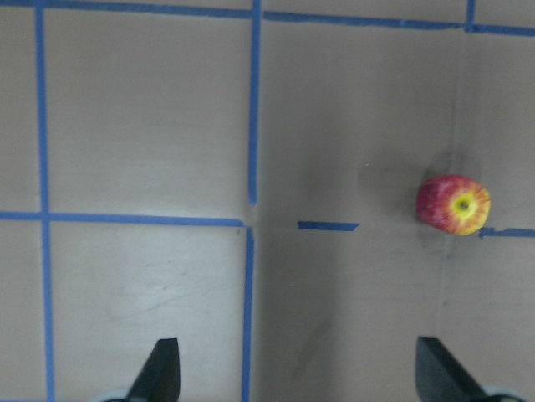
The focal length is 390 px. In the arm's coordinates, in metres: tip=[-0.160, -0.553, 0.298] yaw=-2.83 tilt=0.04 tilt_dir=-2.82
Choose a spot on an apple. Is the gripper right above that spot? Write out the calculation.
Apple: at (452, 203)
Going straight down, the gripper lands at: (270, 224)
Error right in the picture ~ 0.190 m
Error up in the picture ~ 0.030 m
Picture right, in the arm's axes = (cos(yaw), sin(yaw)) = (cos(-2.83), sin(-2.83)) = (-0.952, -0.307)
Picture up, in the arm's axes = (-sin(yaw), cos(yaw)) = (0.307, -0.952)
Move = error right * picture right + error up * picture up = 0.190 * (-0.952, -0.307) + 0.030 * (0.307, -0.952) = (-0.172, -0.087) m
New position = tip + move = (-0.160, -0.553) + (-0.172, -0.087) = (-0.332, -0.640) m
Length of the move = sqrt((-0.172)**2 + (-0.087)**2) = 0.193 m
Lined up (within 0.02 m)? 0.193 >= 0.02, so no
